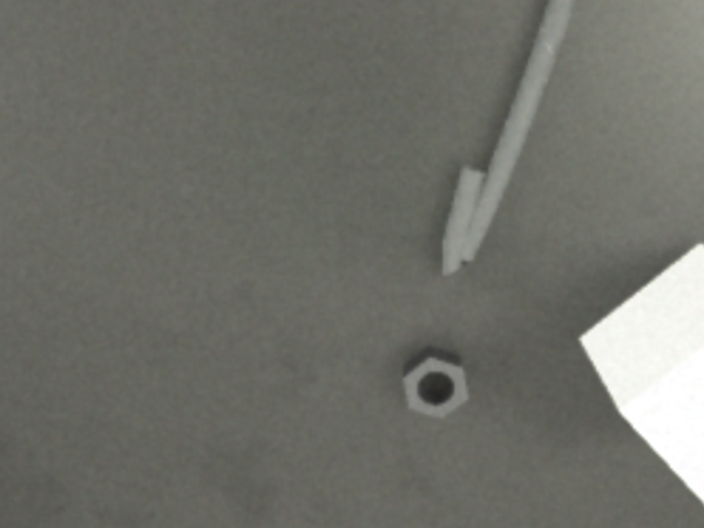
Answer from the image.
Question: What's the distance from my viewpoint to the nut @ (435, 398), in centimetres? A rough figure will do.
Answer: 23 centimetres

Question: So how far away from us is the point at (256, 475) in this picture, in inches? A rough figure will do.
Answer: 10 inches

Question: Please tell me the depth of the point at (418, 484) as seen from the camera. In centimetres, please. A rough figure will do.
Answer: 25 centimetres

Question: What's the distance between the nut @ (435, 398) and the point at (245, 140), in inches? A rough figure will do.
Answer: 3 inches

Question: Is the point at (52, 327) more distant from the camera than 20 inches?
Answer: No

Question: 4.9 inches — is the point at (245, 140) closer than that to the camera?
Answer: No

